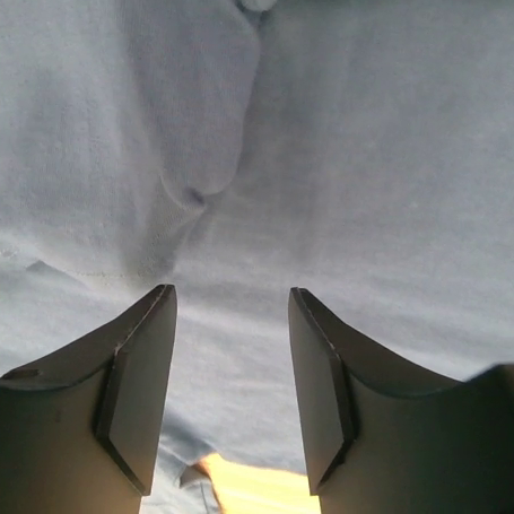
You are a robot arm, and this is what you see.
Q1. Determine whether the cloth at <373, 140> is within 3 centimetres of the end-effector fingertips. True or false?
A1. false

